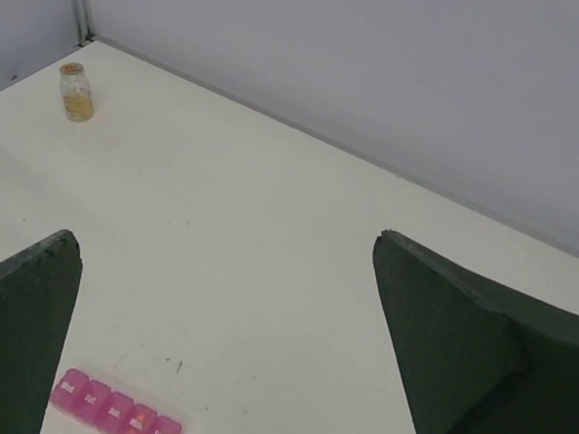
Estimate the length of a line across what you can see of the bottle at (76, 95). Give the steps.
Physical size ~ 9.8 cm
Endpoints: (70, 64), (81, 120)
Apparent size = sqrt((81 - 70)**2 + (120 - 64)**2) = 57 px
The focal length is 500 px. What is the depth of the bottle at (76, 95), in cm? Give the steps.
Depth = focal length * physical size / apparent size = 500 * 9.8 / 57 = 86.0 cm
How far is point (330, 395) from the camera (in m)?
0.561
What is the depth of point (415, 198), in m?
0.789
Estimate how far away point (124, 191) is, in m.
0.768
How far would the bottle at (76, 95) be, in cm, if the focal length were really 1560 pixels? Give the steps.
Depth = focal length * physical size / apparent size = 1560 * 9.8 / 57 = 268.2 cm
